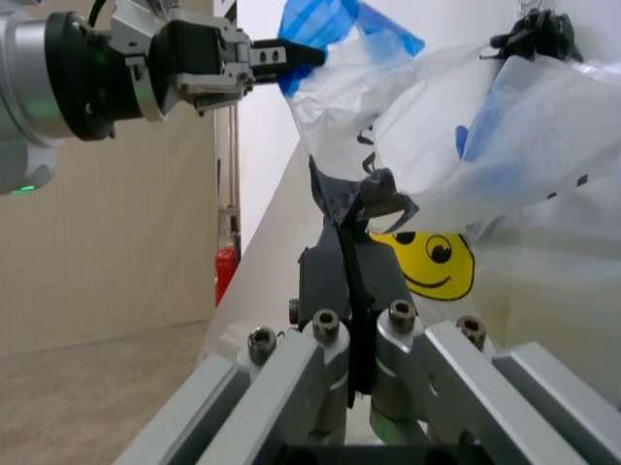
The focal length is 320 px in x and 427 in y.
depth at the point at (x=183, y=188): 7.1 ft
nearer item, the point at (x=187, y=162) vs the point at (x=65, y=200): the point at (x=65, y=200)
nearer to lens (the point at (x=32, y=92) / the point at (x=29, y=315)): the point at (x=32, y=92)
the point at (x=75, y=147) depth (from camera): 5.8 ft
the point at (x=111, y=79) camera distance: 0.8 ft
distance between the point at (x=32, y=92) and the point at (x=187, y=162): 6.8 ft
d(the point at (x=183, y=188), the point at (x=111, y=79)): 6.8 ft
